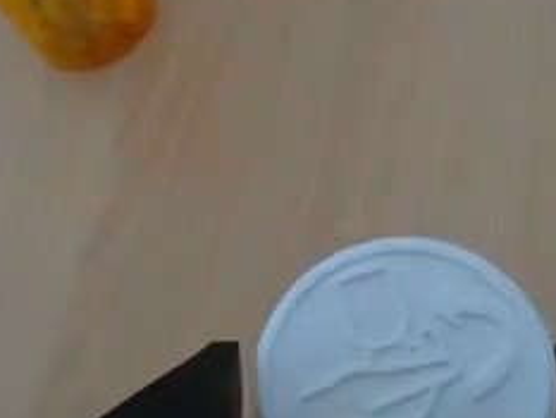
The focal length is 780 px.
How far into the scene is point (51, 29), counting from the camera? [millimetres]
Close to 196 millimetres.
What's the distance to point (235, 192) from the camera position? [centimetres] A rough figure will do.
It's 19 centimetres away.
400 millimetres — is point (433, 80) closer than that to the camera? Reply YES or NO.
YES
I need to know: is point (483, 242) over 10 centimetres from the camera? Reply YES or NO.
YES
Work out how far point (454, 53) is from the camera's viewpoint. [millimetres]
Approximately 190 millimetres.
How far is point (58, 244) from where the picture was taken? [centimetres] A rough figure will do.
Estimated at 19 centimetres.
